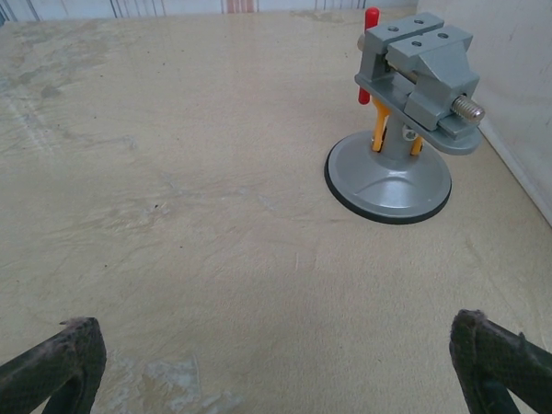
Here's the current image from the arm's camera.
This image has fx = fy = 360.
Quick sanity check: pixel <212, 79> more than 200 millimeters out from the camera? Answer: Yes
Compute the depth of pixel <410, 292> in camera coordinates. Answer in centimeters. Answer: 17.4 centimeters from the camera.
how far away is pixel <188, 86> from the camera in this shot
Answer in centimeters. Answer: I'd say 28.5 centimeters.
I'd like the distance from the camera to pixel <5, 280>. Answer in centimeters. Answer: 17.8 centimeters from the camera.
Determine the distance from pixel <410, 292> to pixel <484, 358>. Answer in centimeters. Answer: Roughly 9.3 centimeters in a straight line.
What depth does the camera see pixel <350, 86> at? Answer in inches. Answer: Around 11.2 inches.
